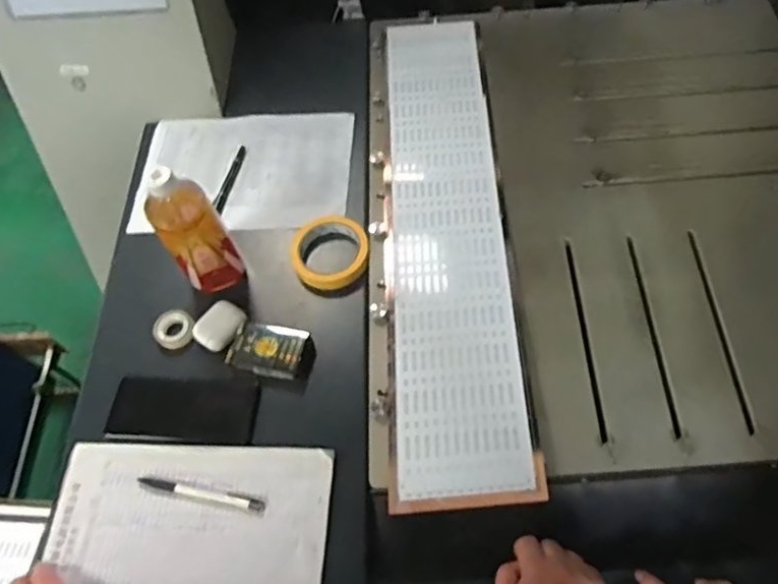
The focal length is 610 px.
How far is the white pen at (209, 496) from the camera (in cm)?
64.1
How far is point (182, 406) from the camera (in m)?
0.683
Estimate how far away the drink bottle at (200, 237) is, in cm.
70.9
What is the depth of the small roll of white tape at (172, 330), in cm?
73.9
